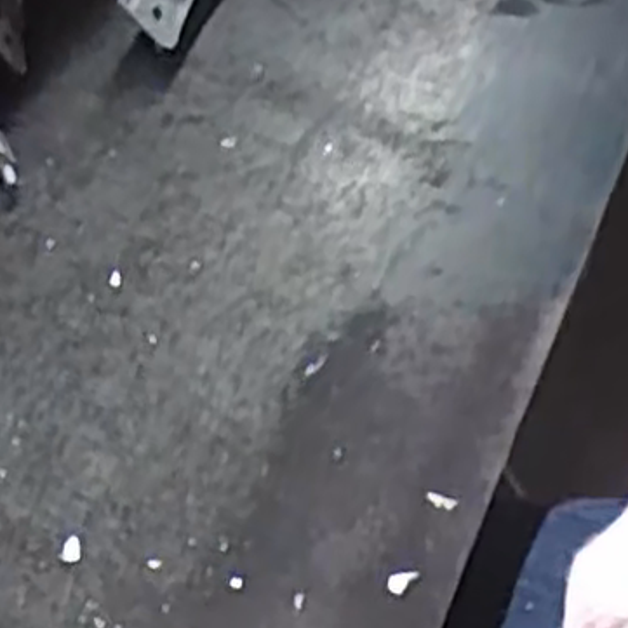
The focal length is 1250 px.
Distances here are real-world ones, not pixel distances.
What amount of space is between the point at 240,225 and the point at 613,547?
188mm

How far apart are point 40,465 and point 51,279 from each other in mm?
77

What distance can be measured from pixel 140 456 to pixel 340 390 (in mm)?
77

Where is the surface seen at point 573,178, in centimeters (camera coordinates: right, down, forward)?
(19.1, -10.0, 93.9)

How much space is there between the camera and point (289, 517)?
0.436m

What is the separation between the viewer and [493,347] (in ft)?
1.543

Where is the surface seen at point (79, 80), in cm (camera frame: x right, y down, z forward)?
(-10.0, -9.9, 53.3)

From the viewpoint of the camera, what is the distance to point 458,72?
2.643 feet

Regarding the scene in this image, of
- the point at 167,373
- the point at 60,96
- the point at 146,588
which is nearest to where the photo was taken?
the point at 146,588

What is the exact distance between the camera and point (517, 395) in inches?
18.09

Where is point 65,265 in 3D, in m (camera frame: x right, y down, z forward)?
(-0.096, -0.019, 0.480)

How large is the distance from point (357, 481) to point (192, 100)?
0.590ft

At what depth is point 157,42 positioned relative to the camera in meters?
0.525

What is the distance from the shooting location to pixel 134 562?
0.424 meters

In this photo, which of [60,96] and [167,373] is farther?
[60,96]

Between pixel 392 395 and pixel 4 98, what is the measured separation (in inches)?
8.08

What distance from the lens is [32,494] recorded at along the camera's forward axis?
43.3cm

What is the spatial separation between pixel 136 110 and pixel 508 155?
0.444 metres

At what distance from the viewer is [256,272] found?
1.597 feet

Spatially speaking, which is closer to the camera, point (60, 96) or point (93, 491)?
point (93, 491)

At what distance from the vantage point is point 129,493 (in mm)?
438

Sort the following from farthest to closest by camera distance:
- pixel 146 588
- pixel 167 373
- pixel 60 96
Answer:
1. pixel 60 96
2. pixel 167 373
3. pixel 146 588

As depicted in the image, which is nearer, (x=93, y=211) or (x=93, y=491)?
(x=93, y=491)
